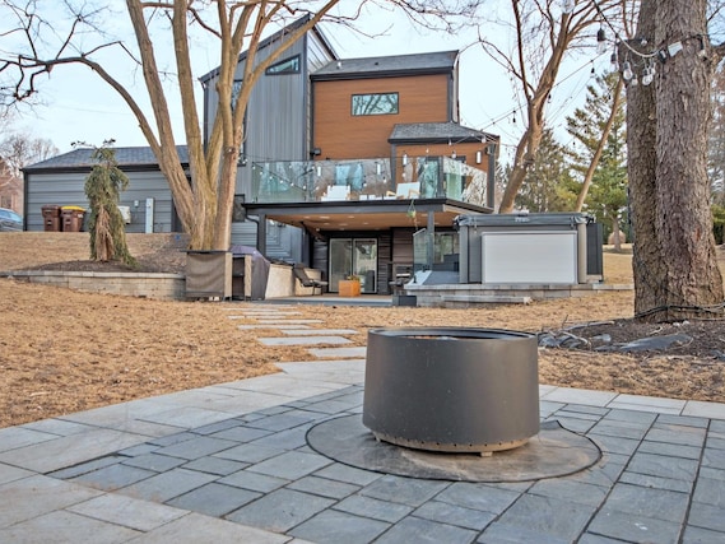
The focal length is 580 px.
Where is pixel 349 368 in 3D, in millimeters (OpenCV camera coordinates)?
(-122, 921, 5511)

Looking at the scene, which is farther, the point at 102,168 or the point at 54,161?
the point at 54,161

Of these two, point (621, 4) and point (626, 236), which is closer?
point (621, 4)

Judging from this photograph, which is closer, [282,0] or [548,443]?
[548,443]

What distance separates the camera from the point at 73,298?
9506 millimetres

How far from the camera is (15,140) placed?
37596mm

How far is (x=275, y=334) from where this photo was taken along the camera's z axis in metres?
7.74

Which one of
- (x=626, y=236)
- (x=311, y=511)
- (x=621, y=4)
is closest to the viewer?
(x=311, y=511)

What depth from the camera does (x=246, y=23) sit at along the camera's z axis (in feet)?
43.9

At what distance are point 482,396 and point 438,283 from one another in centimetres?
1169

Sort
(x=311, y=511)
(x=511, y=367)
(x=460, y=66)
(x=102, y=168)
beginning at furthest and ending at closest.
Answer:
(x=460, y=66) → (x=102, y=168) → (x=511, y=367) → (x=311, y=511)

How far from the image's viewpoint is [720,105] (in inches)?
1021

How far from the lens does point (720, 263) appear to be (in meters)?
21.2

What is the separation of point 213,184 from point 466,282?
6404 millimetres

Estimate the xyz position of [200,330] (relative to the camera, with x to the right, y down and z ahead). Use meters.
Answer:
(-2.14, 0.78, 7.60)

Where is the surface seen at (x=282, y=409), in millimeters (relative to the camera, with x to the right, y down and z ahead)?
(-528, 904, 3792)

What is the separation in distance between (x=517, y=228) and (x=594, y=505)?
11.5 metres

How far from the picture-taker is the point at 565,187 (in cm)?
3209

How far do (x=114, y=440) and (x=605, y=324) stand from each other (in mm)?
6387

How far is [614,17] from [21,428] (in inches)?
673

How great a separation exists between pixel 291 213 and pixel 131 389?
13.5 metres

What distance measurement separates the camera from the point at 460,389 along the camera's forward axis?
2713 millimetres

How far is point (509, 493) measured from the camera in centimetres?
234
